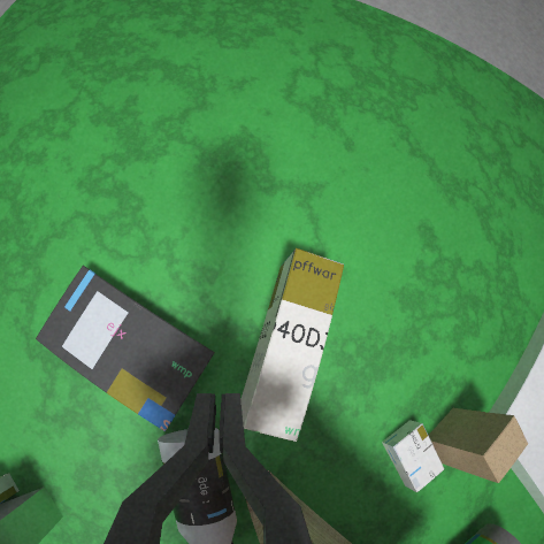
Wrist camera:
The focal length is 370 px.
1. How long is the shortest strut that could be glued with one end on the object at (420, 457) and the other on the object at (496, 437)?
0.004 m
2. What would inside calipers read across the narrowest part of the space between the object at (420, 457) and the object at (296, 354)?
0.088 m
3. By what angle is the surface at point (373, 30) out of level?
0°
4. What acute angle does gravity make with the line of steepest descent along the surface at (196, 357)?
90°
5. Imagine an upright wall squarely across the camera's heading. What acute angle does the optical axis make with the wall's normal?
73°
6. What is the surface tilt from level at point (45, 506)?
90°
